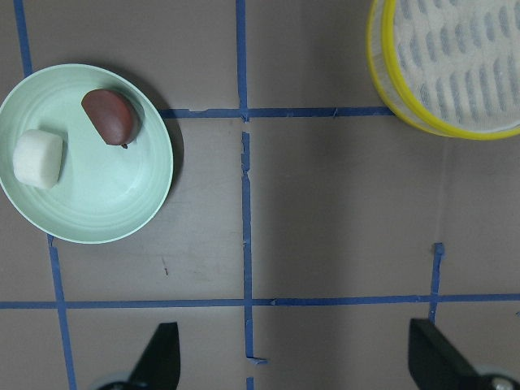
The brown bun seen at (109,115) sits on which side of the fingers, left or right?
Left

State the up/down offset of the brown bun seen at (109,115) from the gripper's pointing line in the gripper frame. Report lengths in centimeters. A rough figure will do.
Up by 11 cm

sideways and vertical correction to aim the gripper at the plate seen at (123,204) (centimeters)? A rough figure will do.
Left by 18 cm and up by 2 cm

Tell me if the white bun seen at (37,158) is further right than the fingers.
No

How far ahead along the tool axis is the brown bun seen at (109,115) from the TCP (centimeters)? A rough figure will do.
25 cm

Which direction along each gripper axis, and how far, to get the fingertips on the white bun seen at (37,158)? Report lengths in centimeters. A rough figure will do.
Left by 25 cm, up by 7 cm and forward by 25 cm

